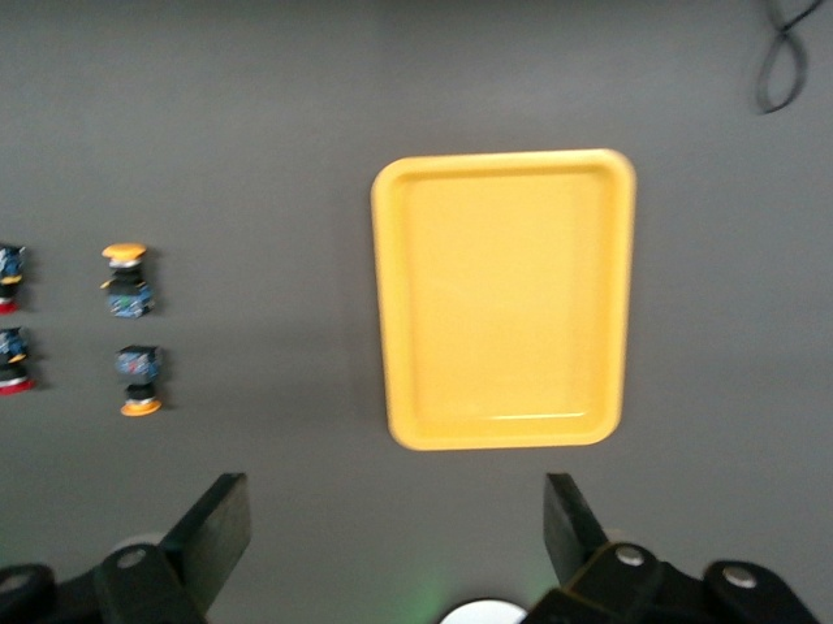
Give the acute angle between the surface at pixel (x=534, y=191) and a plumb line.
89 degrees
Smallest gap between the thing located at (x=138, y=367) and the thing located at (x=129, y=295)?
1.6 inches
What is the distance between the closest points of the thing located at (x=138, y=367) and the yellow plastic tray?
10.8 inches
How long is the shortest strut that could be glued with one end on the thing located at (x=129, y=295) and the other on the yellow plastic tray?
10.2 inches
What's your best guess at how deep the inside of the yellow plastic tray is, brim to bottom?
1.0 inches
